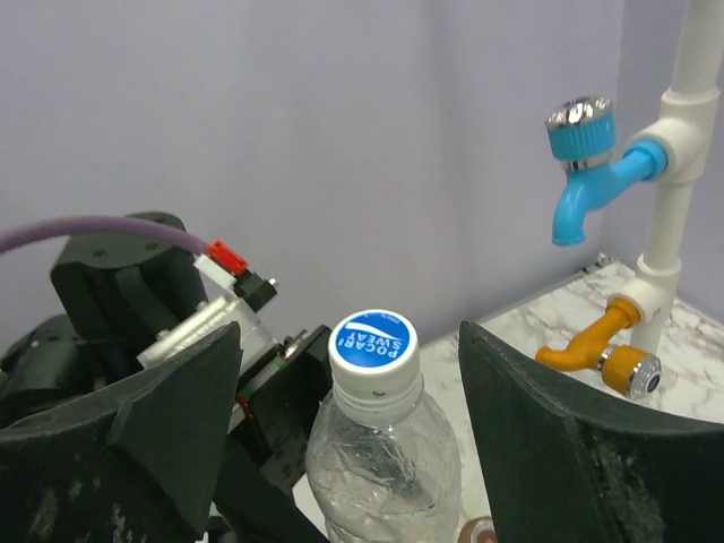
In a pixel editor, which arrow, right or left, would you hold to drag a marker placed on the orange tap over to the cap at (373, 344)? -> left
Asked which side of the cap at (373, 344) the orange tap is on, which answer would be a lie, right or left? -> left
